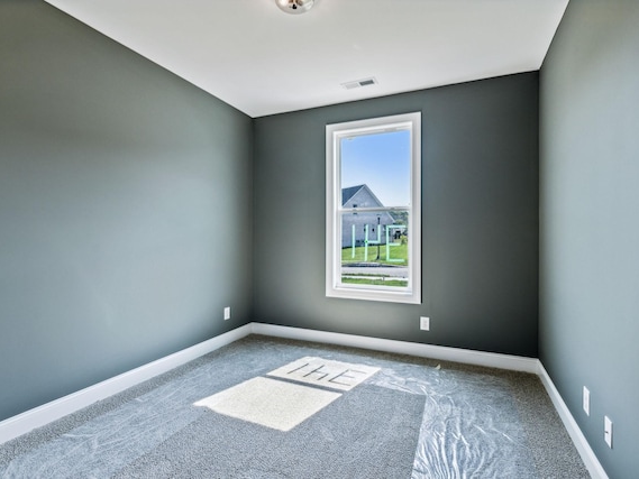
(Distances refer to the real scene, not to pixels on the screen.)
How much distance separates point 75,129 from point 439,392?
314 cm

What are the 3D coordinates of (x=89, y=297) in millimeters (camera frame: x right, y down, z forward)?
(-1574, 399, 2331)

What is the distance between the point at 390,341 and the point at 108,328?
2447 mm

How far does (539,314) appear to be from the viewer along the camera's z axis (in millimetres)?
2843

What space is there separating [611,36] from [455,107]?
170 centimetres

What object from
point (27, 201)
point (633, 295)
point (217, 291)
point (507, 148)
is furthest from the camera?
point (217, 291)

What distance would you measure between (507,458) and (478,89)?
9.31ft

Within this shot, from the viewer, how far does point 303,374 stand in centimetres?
286

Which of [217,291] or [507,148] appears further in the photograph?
[217,291]

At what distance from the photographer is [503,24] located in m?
2.26

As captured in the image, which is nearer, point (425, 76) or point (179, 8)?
point (179, 8)

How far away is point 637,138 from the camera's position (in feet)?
4.17

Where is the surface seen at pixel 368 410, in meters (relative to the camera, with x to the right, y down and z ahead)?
(0.33, 1.14, 2.28)

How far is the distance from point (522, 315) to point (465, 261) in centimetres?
64

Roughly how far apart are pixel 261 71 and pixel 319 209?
4.82ft

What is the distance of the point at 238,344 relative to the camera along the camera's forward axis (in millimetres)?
3605

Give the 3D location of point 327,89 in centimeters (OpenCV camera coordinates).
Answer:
(7, -144, 327)

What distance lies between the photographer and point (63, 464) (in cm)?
171

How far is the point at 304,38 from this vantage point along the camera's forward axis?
8.00 ft

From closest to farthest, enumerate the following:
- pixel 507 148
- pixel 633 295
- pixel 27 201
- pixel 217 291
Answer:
pixel 633 295 < pixel 27 201 < pixel 507 148 < pixel 217 291

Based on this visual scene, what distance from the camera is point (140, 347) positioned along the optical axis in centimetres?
270

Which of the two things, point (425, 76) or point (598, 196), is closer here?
point (598, 196)

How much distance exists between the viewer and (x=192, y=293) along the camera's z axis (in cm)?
321
